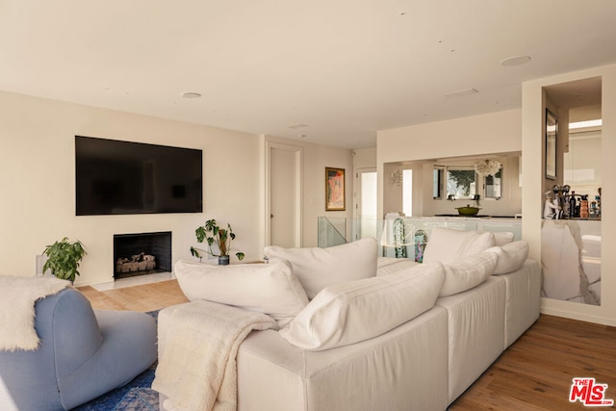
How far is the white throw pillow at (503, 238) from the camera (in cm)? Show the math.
Opposite edges: (494, 238), (514, 238)
Real span ≈ 19.7 cm
Span in the image = 514 - 494 = 20 px
Focal length ≈ 370 px
Depth = focal length * real span / span in the image = 370 * 19.7 / 20 = 364.4 cm
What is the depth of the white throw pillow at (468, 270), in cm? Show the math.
Opposite edges: (439, 296), (496, 252)
Real span ≈ 43.2 cm
Span in the image = sqrt((496 - 439)^2 + (296 - 252)^2) = 72 px
Depth = focal length * real span / span in the image = 370 * 43.2 / 72 = 222.0 cm
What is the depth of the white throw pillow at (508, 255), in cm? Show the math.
Opposite edges: (487, 251), (527, 243)
Real span ≈ 31.6 cm
Span in the image = sqrt((527 - 487)^2 + (251 - 243)^2) = 41 px
Depth = focal length * real span / span in the image = 370 * 31.6 / 41 = 285.2 cm
